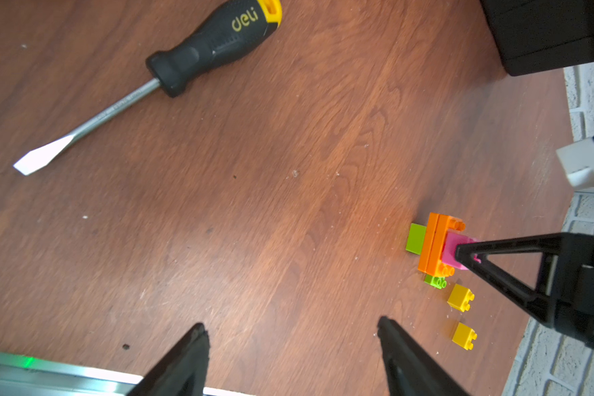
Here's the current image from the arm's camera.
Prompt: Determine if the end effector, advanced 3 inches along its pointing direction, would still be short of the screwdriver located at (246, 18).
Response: yes

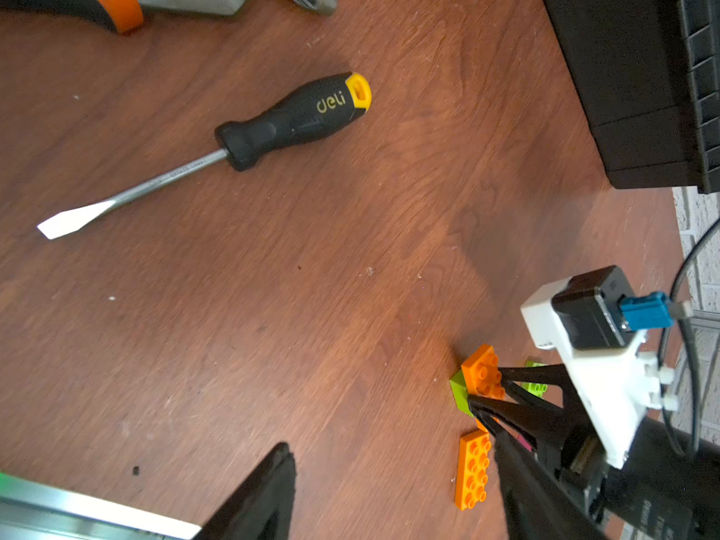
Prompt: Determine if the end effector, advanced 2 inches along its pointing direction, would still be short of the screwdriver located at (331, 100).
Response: yes

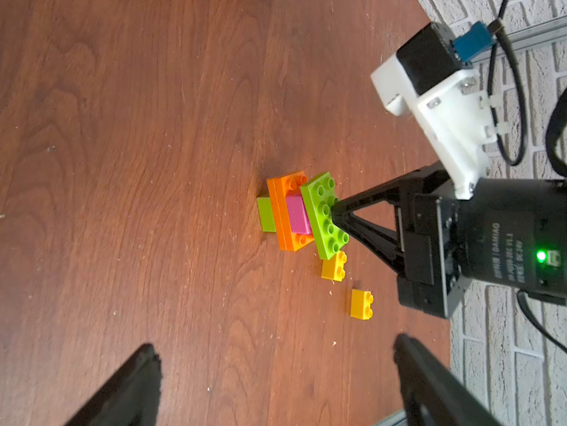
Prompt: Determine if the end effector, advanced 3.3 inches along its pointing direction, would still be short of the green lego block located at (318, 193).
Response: yes

